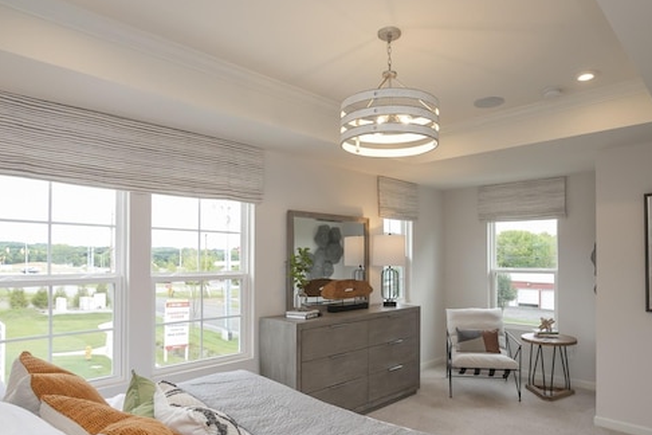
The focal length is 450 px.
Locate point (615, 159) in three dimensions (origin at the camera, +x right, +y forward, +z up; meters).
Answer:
(2.40, 3.59, 0.48)

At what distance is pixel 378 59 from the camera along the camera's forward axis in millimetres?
2786

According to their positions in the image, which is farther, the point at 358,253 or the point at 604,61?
the point at 358,253

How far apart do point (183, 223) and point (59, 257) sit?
828 millimetres

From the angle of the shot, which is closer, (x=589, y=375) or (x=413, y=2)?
(x=413, y=2)

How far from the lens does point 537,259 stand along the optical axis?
202 inches

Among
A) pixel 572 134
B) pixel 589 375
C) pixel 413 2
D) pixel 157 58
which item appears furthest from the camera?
pixel 589 375

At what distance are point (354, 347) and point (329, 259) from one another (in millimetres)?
886

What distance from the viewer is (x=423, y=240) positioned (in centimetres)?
560

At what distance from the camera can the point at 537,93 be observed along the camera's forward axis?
325 centimetres

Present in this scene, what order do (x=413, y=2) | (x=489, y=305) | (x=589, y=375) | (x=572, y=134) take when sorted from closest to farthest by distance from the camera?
(x=413, y=2) < (x=572, y=134) < (x=589, y=375) < (x=489, y=305)

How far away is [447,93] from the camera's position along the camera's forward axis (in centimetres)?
331

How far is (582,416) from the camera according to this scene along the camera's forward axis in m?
3.73

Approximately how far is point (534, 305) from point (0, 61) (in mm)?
5200

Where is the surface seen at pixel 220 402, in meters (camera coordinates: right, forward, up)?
(-0.50, 2.14, -0.88)

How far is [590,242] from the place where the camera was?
4.64 metres

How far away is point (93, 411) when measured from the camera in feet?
4.34

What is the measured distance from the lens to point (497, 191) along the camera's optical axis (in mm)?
5392

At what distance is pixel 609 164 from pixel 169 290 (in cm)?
365

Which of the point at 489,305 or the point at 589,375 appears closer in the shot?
the point at 589,375

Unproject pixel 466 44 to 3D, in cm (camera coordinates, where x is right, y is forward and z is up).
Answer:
(81, 258, 99)

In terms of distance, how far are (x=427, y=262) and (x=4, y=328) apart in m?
4.31

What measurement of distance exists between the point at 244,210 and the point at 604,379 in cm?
332
